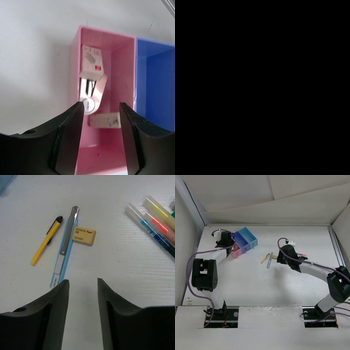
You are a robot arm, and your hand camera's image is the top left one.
In the approach direction, what's the distance between the fingertips and the white box at 92,63? Answer in a sentence. To be level with the white box at 92,63, the gripper must still advance 64 millimeters.
How far do I need to slide sideways to line up with the white box at 92,63? Answer in a sentence. Lining my fingers up with the white box at 92,63 takes a sideways move of 13 millimeters to the left.
